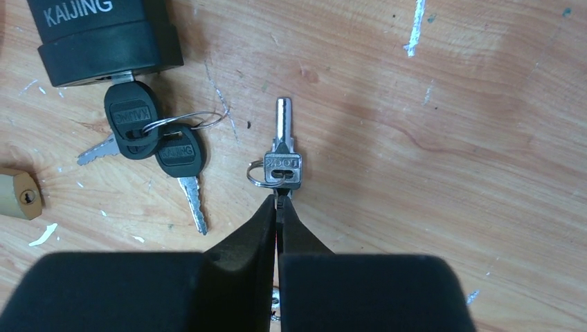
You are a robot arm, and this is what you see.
If I put my fingers on the left side of the black padlock, from the camera's view, are they between the black padlock and the key at pixel (282, 160)? -> no
Two claims: the black padlock is to the left of the key at pixel (282, 160), or the black padlock is to the right of the key at pixel (282, 160), from the camera's view. Which direction appears in the false claim: left or right? -> right
Which side of the photo, top or bottom, should a crop start from so that the black padlock disappears before the key at pixel (282, 160)? -> top
